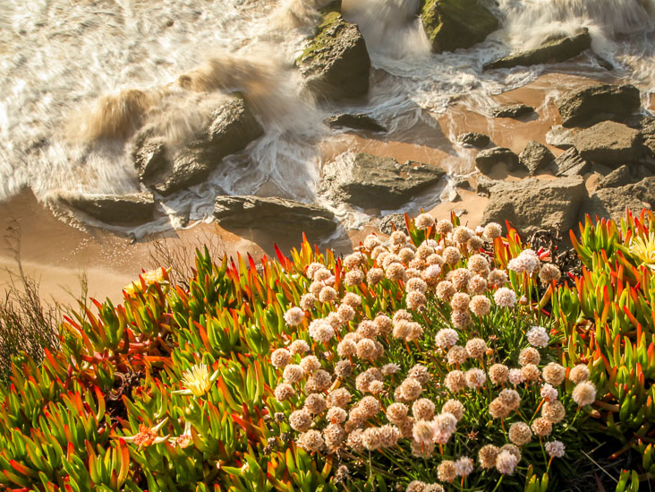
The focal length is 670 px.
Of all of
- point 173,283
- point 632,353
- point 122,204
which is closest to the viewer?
point 632,353

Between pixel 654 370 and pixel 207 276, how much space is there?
89.5 inches

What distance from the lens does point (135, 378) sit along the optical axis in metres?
3.24

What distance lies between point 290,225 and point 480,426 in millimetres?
5620

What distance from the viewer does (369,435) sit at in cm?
195

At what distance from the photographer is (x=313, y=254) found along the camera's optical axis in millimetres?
3705

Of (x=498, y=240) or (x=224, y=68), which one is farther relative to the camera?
(x=224, y=68)

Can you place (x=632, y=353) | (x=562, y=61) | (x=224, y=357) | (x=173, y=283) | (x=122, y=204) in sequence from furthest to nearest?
(x=562, y=61) → (x=122, y=204) → (x=173, y=283) → (x=224, y=357) → (x=632, y=353)

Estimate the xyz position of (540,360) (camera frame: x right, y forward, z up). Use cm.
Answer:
(83, 252, -44)

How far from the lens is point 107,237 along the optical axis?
820cm

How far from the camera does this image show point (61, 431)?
268 centimetres

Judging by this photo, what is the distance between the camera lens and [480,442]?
228 centimetres

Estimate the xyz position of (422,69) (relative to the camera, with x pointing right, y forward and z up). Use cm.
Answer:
(155, 1097, 283)

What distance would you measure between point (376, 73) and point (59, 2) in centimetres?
610

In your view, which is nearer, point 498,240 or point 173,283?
point 498,240

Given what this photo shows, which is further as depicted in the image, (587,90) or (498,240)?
(587,90)

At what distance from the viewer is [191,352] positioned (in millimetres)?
3123

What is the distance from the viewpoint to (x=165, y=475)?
237cm

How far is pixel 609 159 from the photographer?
7.74 m

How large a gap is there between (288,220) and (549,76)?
513 centimetres

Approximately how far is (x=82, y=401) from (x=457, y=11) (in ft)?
33.8

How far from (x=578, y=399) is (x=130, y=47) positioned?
36.3ft

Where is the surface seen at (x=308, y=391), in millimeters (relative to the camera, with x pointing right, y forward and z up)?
(-65, 2309, -502)
